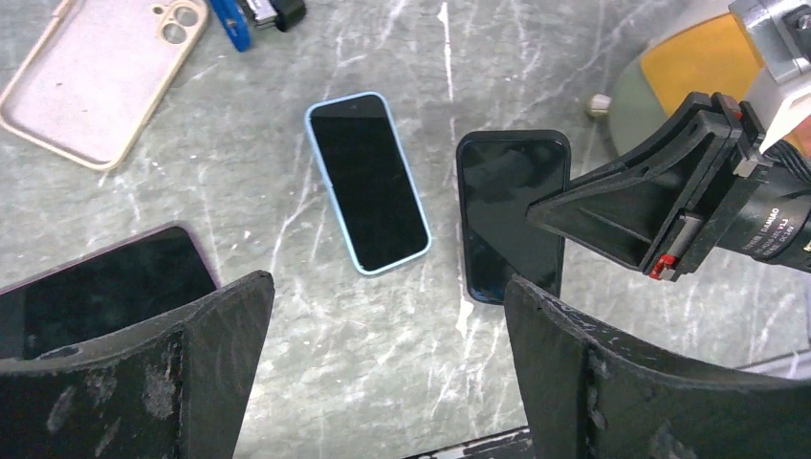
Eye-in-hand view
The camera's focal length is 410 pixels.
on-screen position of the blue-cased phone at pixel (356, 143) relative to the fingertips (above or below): Above.
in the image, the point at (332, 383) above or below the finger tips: Below.
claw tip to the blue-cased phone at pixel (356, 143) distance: 22.7 cm.
